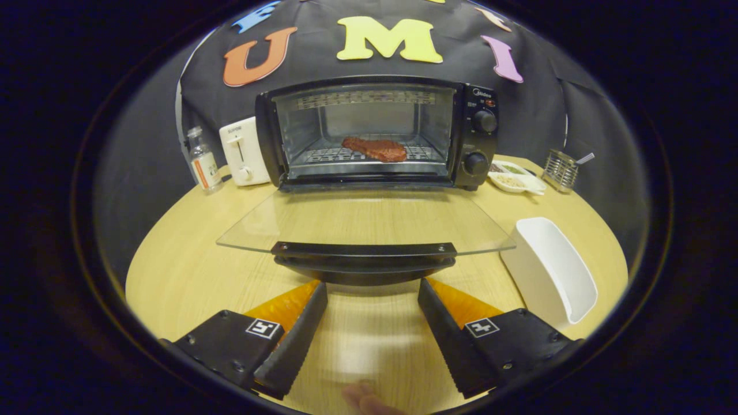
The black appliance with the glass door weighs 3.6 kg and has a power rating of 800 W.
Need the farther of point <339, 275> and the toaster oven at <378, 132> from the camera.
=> toaster oven at <378, 132>
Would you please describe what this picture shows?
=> A gripper with black and orange fingers faces an open black toaster oven with what looks like a piece of meat inside, on a light wooden table with a few other items and colourful letters on the dark backdrop.
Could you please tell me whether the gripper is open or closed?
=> It is open.
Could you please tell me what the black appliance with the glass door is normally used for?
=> It is normally used for toasting, baking or heating food.
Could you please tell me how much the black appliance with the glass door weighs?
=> The black appliance weighs 3.6 kg.
